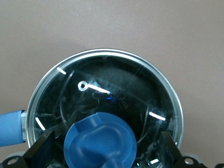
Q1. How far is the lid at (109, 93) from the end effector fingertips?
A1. 4.5 cm

